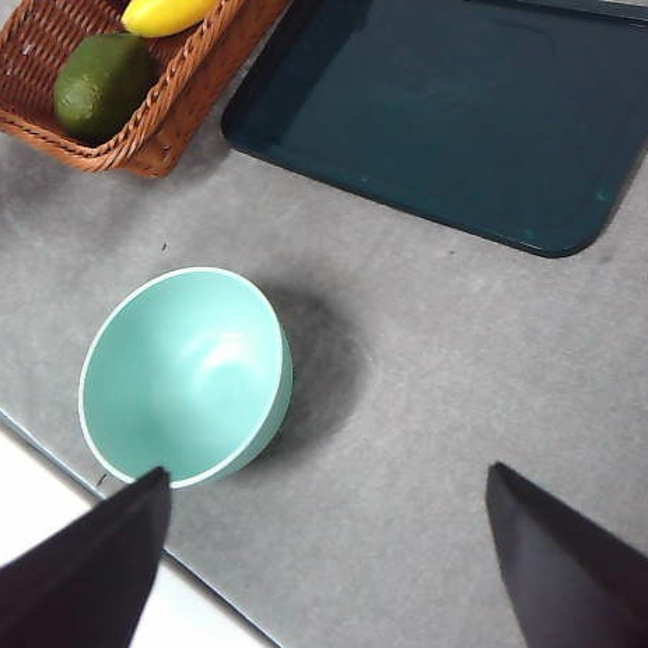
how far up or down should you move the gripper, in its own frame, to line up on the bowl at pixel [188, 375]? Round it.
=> 4 inches down
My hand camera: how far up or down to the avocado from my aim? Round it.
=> 3 inches up
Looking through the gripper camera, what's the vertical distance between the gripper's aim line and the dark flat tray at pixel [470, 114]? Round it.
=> 2 inches up
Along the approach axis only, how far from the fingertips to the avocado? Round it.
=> 15 inches
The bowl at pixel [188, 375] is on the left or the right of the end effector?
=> left
